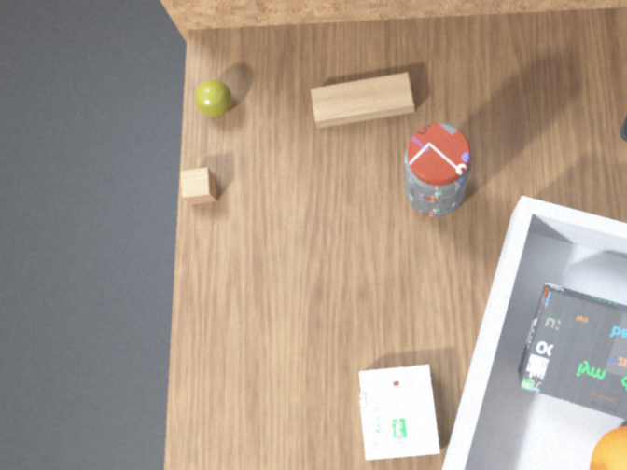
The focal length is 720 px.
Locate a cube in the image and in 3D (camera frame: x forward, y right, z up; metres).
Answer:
[198, 186], at (0.803, -0.127, 0.054)

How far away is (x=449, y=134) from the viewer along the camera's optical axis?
0.677 m

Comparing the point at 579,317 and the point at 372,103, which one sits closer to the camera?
the point at 579,317

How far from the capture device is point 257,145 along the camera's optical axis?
838 millimetres

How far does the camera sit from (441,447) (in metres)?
0.736

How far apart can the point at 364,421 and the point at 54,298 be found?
126.2 centimetres

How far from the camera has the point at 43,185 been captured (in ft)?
6.094

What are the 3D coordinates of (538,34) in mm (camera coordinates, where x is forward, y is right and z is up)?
(823, 259, 230)

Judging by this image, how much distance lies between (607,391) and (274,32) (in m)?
0.543

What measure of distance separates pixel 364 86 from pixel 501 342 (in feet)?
1.047

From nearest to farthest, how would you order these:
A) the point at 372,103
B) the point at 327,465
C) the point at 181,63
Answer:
the point at 327,465 → the point at 372,103 → the point at 181,63

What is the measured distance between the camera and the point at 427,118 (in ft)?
2.684

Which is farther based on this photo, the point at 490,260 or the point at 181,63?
the point at 181,63

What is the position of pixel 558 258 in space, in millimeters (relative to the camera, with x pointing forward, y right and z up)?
(760, 260, -25)

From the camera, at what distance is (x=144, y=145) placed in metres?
1.846

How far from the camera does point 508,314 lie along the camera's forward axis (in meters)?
0.754

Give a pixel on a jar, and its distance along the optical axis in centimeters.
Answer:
(437, 169), 67.1 centimeters

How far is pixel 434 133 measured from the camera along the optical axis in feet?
2.229

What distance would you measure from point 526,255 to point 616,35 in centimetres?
27.7
